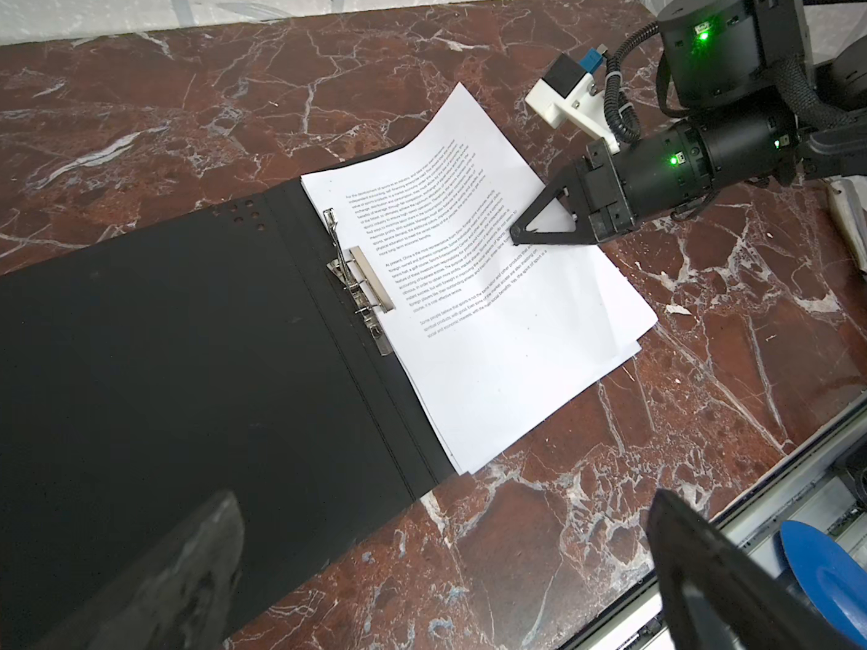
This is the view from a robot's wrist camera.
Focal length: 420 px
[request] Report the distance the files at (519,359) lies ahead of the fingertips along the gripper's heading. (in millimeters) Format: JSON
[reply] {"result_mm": 242}
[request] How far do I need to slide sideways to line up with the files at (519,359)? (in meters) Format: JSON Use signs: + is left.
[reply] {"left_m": -0.073}
